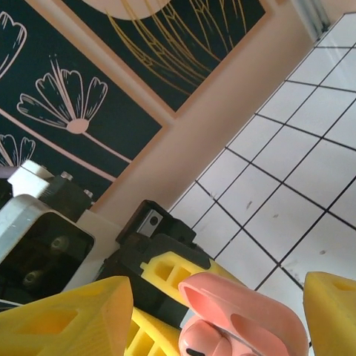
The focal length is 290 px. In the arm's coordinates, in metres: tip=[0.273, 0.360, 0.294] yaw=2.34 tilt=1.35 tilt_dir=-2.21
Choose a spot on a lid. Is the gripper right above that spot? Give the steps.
Lid: pixel (254, 311)
Where the gripper would land: (242, 306)
Gap right in the image ≈ 0.004 m
Gap up in the image ≈ -0.003 m
Image right, in the arm's axes = (cos(yaw), sin(yaw)) = (cos(2.34), sin(2.34)) = (-0.696, 0.718)
Image up, in the arm's axes = (-sin(yaw), cos(yaw)) = (-0.718, -0.696)
Move = gap right · image right + gap up · image up = 0.004 · (-0.696, 0.718) + (-0.003) · (-0.718, -0.696) = (-0.001, 0.005) m
Goal = tip + move = (0.273, 0.360) + (-0.001, 0.005) = (0.272, 0.365) m
Distance to move = √((-0.001)² + 0.005²) = 0.005 m
Lined up (within 0.02 m)? 0.005 < 0.02, so yes
